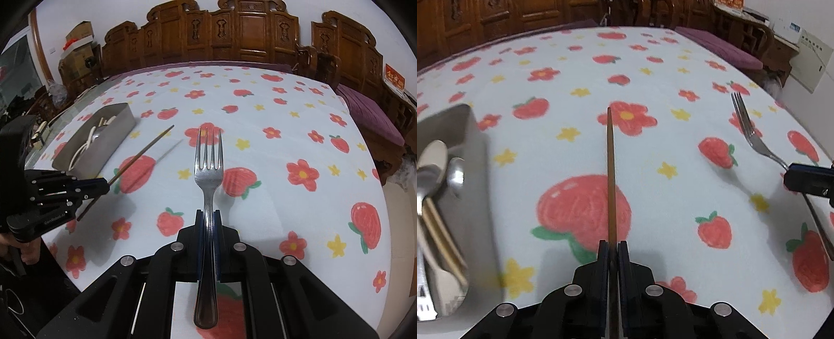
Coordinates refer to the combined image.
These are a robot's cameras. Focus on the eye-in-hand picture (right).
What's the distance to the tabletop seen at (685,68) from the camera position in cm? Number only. 40.4
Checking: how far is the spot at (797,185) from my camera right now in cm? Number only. 13.8
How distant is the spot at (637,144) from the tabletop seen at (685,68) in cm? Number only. 27.2
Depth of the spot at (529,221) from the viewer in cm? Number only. 16.4
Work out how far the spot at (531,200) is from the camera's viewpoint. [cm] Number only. 17.8
